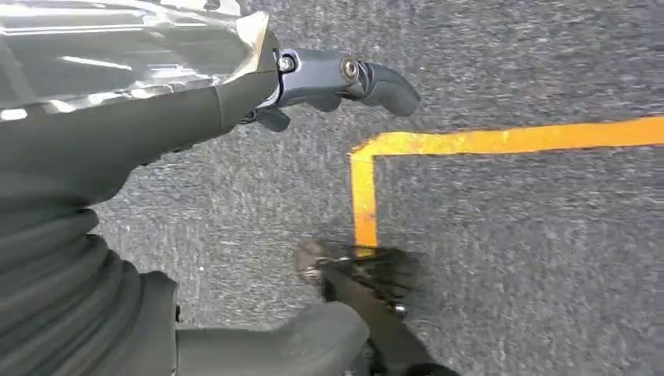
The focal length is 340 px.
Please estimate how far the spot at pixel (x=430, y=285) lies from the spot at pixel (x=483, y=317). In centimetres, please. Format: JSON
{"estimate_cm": 5}

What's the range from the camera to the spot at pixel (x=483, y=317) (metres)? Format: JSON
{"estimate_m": 0.27}

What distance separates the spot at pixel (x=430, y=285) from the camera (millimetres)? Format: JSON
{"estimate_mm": 278}

